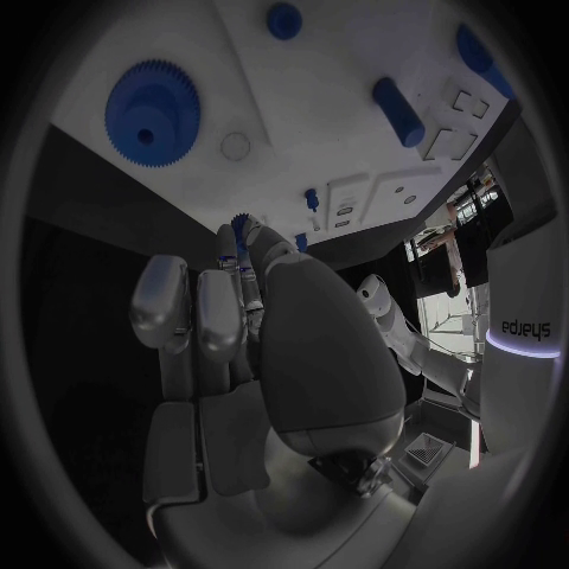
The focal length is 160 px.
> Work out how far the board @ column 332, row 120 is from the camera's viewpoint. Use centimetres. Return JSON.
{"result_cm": 8.2}
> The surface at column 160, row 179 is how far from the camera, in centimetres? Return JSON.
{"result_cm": 10.3}
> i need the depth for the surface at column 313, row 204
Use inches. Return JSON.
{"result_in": 6.7}
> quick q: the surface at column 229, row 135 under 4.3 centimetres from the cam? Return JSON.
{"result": false}
